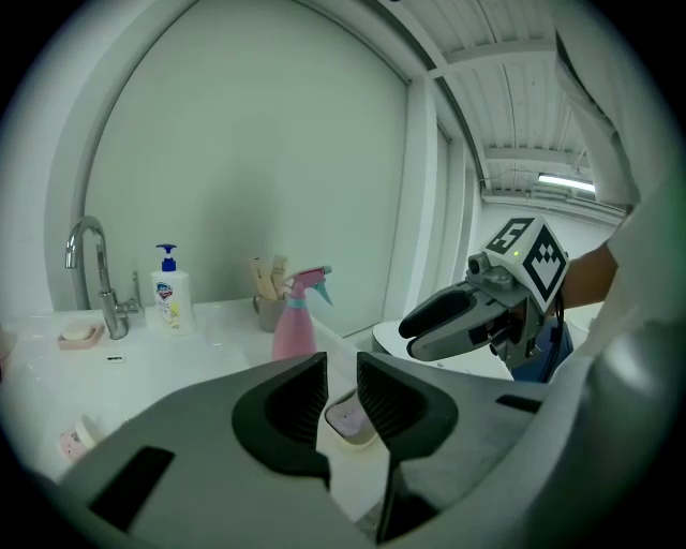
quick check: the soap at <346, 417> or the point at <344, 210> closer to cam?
the soap at <346, 417>
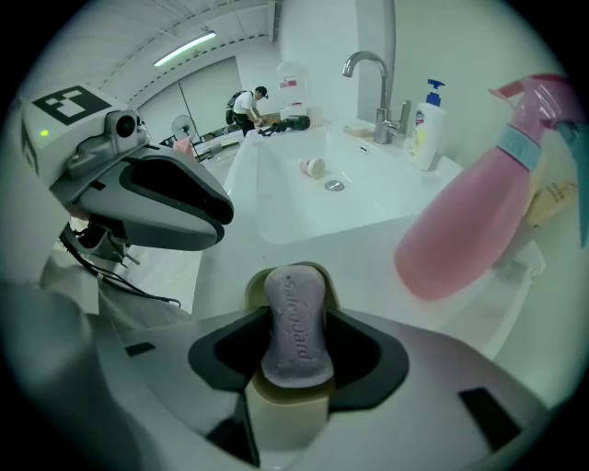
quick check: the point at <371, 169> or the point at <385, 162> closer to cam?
the point at <385, 162>
